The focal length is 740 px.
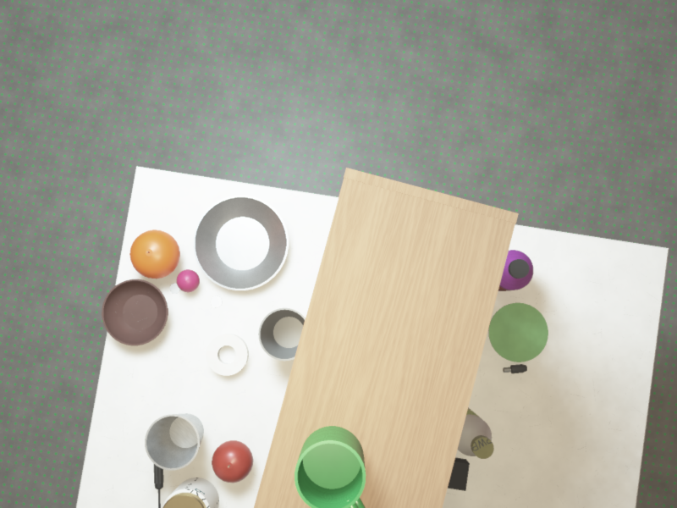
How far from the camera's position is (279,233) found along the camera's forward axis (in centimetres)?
127.7

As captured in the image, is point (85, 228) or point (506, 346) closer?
point (506, 346)

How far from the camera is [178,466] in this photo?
3.853 feet

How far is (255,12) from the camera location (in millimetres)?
1973

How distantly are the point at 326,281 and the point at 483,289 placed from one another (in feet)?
0.576

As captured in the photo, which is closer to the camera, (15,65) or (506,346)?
(506,346)

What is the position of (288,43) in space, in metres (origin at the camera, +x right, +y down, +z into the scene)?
(-0.132, -0.561, 1.966)

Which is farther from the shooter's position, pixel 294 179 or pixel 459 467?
pixel 294 179

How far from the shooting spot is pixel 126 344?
1248mm

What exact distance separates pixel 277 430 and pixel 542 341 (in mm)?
622

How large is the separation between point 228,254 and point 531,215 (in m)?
0.950

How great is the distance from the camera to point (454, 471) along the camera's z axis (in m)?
1.225

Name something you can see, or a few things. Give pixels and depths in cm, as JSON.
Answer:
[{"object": "coaster", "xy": [518, 332], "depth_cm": 127.2}, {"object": "bowl", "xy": [134, 311], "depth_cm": 128.4}, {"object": "cup", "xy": [173, 440], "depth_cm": 126.7}]

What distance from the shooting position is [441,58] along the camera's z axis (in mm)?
1957

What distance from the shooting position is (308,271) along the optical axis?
128.8 centimetres

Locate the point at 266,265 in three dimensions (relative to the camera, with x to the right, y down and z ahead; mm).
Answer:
(-124, 20, 1280)

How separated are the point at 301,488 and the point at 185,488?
0.516 meters

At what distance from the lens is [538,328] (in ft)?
4.173
